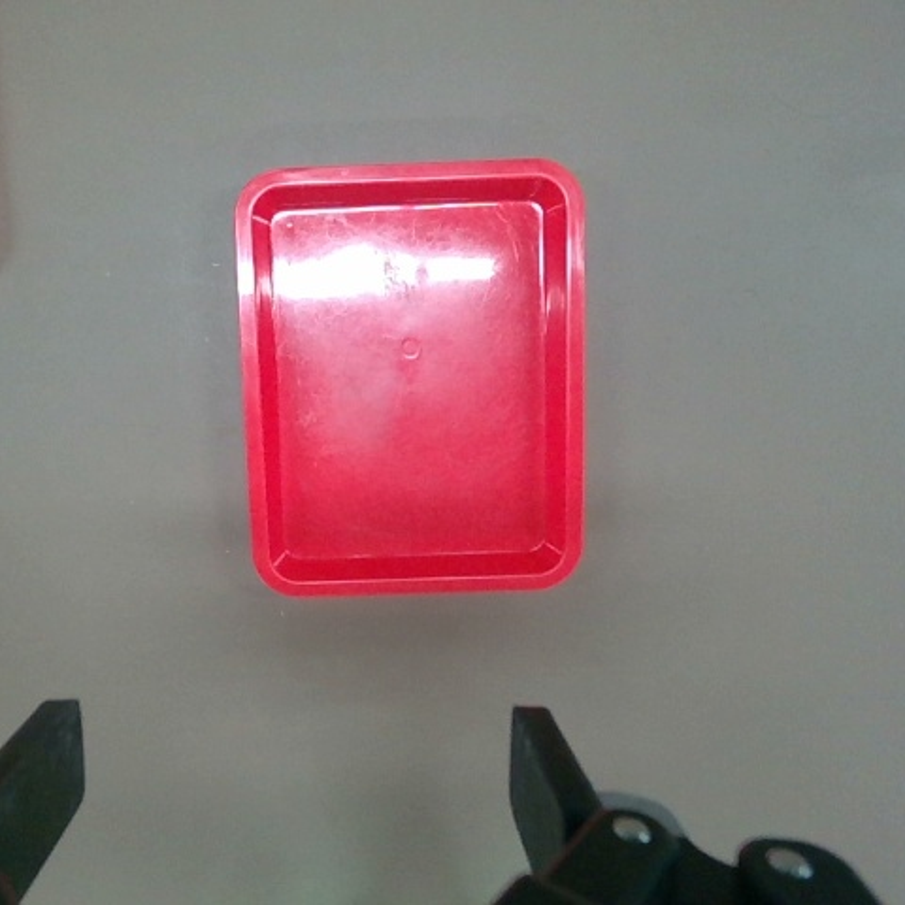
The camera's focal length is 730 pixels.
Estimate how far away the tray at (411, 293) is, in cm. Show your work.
Physical size ≈ 32.8 cm
Edges: (408, 165), (420, 591)
Size in pixels = sqrt((420 - 408)^2 + (591 - 165)^2) = 426 px
Distance = focal length * physical size / size in pixels = 730 * 32.8 / 426 = 56.2 cm
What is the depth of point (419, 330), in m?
0.586
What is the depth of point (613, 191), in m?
0.570
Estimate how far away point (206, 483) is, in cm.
60.7
